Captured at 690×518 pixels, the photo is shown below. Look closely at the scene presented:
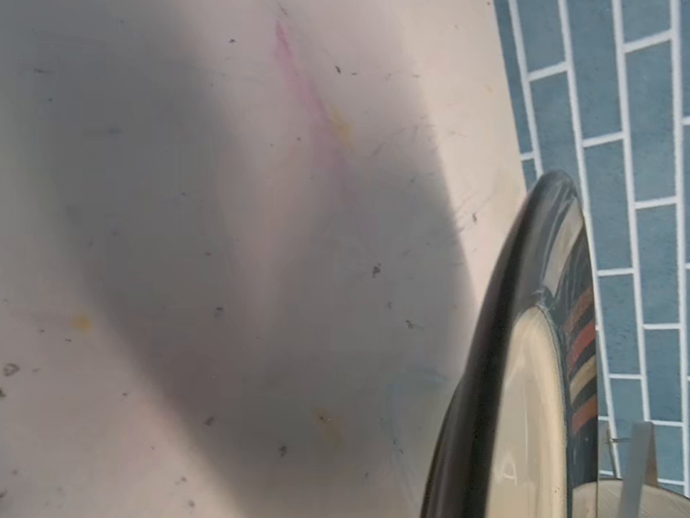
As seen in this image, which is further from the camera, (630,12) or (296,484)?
(630,12)

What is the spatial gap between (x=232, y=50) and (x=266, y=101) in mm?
19

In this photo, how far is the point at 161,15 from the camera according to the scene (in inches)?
7.31

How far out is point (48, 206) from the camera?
0.500 ft

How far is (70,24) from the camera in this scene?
0.164 m

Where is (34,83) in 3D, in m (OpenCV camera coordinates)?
(-0.079, -0.040, 0.155)

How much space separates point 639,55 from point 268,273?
0.369 meters

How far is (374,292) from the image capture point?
257 millimetres

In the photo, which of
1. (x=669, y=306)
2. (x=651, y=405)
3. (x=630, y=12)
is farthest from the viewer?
(x=651, y=405)

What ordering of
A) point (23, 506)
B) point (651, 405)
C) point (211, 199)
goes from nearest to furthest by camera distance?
1. point (23, 506)
2. point (211, 199)
3. point (651, 405)

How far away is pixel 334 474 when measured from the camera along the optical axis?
22.0 cm

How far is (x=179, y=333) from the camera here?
0.569 feet

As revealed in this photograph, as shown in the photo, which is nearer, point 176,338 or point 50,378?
point 50,378

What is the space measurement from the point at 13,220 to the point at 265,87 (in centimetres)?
10.4

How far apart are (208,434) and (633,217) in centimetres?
42.9

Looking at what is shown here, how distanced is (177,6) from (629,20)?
36.0 cm

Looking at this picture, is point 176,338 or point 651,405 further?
point 651,405

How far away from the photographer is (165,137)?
0.589ft

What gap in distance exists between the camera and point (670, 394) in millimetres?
471

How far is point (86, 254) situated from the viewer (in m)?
0.157

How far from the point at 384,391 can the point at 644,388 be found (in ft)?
1.325

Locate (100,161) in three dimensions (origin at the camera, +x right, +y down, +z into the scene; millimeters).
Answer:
(-69, -24, 163)

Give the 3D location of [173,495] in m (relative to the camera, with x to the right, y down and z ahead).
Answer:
(-0.057, 0.076, 0.164)
